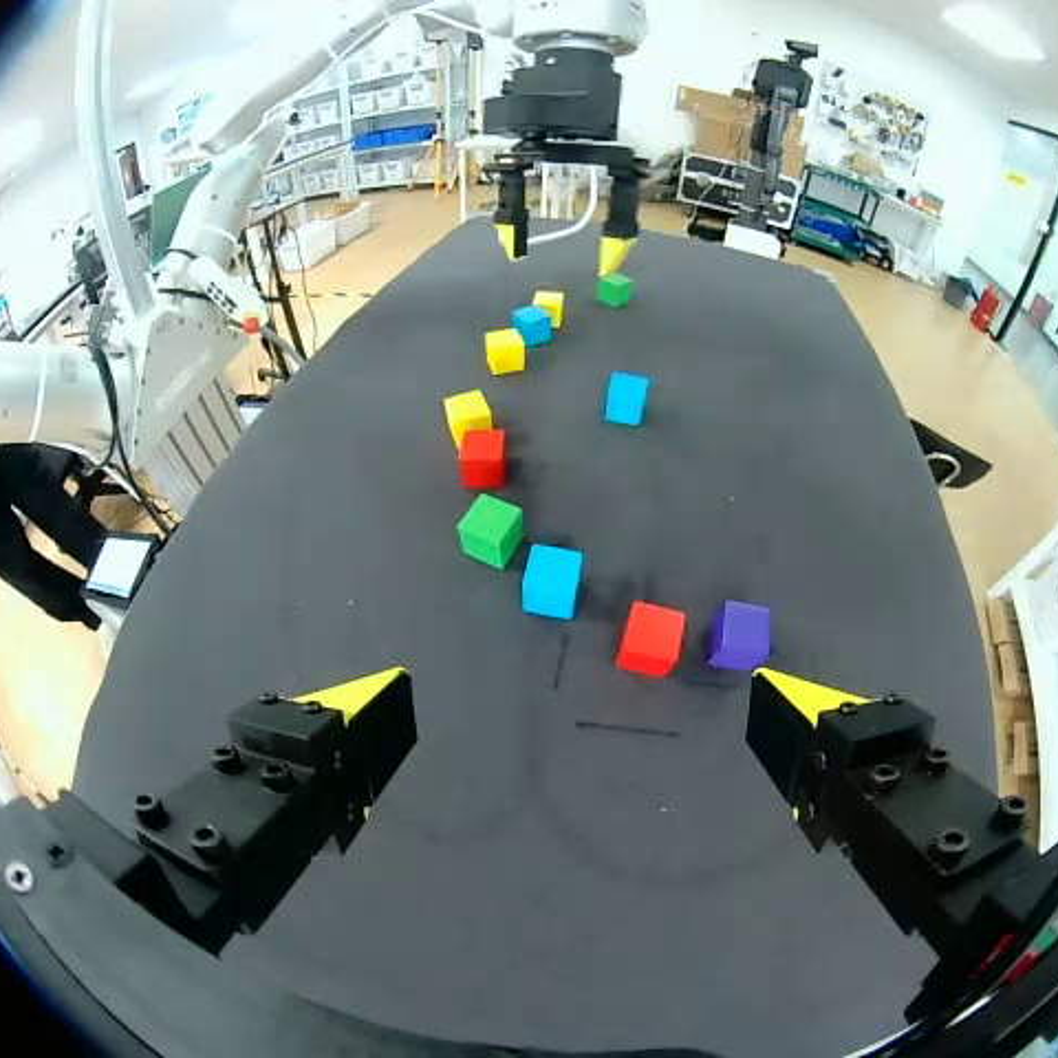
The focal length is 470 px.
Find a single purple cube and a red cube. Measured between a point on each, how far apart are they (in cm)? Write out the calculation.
Single purple cube: at (739, 633), depth ~ 24.3 cm
Red cube: at (651, 638), depth ~ 23.8 cm
Difference across the image ~ 5.0 cm
Depth difference = 24.3 - 23.8 = 0.5 cm
Total distance = sqrt(difference across the image**2 + depth difference**2) = sqrt(5.0**2 + 0.5**2) = 5.0 cm
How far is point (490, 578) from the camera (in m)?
0.284
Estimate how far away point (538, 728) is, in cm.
22.9
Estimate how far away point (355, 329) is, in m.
0.462
